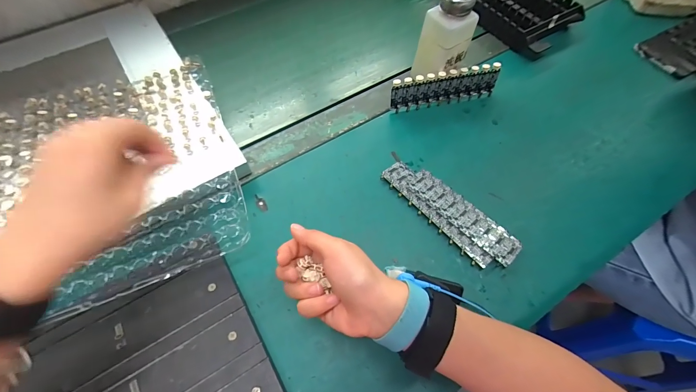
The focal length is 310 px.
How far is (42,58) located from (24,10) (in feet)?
0.418

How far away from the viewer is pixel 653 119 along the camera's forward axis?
38.9 centimetres

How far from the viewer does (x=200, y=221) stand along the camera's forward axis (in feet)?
1.041

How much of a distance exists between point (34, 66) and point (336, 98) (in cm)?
44.1

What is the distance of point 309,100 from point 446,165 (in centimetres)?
21.5

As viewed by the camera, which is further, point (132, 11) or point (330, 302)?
point (132, 11)

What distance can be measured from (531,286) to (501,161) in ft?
0.501

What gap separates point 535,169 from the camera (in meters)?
0.388

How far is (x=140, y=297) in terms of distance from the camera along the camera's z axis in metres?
0.301

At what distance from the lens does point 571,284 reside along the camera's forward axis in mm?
337

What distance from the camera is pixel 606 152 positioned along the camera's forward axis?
0.392 meters

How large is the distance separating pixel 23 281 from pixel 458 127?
44.3 cm

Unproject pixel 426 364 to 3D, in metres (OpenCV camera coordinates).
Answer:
(0.063, 0.135, 0.246)

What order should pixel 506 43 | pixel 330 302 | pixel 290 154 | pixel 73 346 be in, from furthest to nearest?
1. pixel 506 43
2. pixel 290 154
3. pixel 73 346
4. pixel 330 302

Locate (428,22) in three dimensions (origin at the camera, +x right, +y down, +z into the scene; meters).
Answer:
(0.100, -0.215, 0.381)

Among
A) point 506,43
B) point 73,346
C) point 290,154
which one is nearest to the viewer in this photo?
point 73,346

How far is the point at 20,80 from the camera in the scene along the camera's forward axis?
1.403 feet

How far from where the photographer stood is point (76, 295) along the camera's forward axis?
11.02 inches

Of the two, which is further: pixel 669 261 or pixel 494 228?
pixel 669 261

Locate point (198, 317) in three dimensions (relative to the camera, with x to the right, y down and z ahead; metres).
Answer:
(-0.143, 0.116, 0.294)

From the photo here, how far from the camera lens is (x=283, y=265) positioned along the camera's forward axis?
263 mm

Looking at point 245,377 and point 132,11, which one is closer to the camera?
point 245,377

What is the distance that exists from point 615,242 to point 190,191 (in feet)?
1.572
